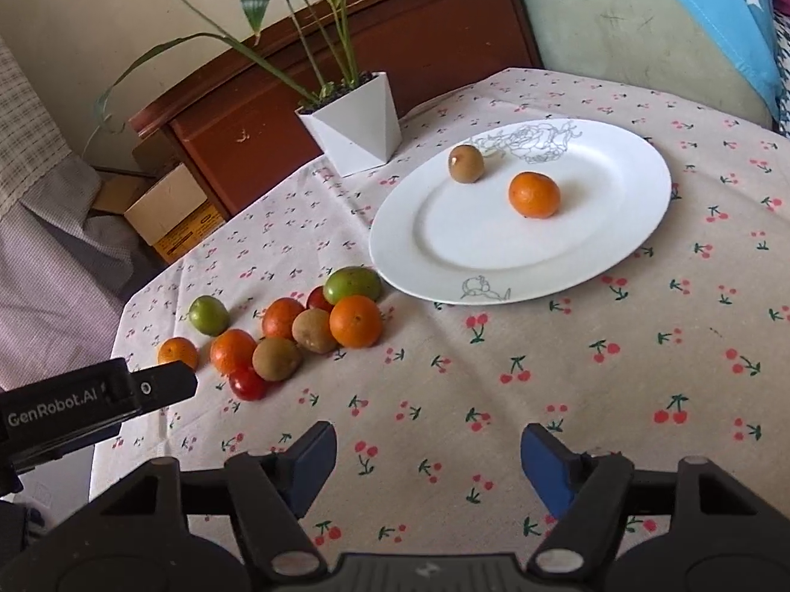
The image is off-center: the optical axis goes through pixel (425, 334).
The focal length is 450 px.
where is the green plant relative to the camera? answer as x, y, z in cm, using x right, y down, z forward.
-6.5, -19.3, 39.2

